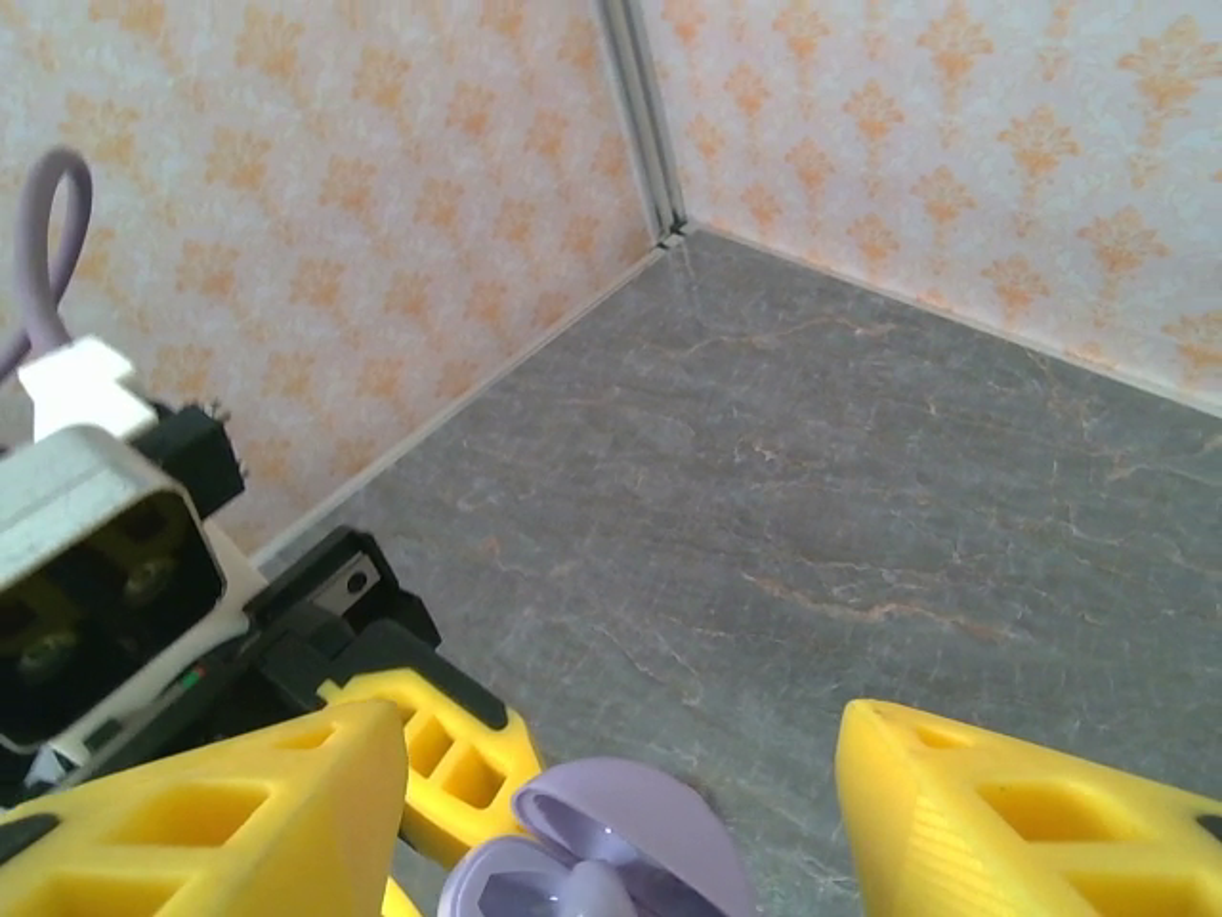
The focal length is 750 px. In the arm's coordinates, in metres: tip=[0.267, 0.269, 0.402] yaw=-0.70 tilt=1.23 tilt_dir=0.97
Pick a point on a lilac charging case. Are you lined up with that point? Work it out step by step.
Lilac charging case: pixel (625, 831)
Where the gripper would land if lowered straight down: (695, 849)
Offset right in the image ≈ -0.011 m
Offset up in the image ≈ 0.002 m
Image right, in the arm's axes = (cos(yaw), sin(yaw)) = (cos(-0.70), sin(-0.70)) = (0.765, -0.644)
Image up, in the arm's axes = (-sin(yaw), cos(yaw)) = (0.644, 0.765)
Move = offset right × image right + offset up × image up = -0.011 × (0.765, -0.644) + 0.002 × (0.644, 0.765) = (-0.007, 0.009) m
Target = tip + move = (0.267, 0.269) + (-0.007, 0.009) = (0.260, 0.278) m
Distance to move = √((-0.007)² + 0.009²) = 0.011 m
Lined up (within 0.02 m)? 0.011 < 0.02, so yes
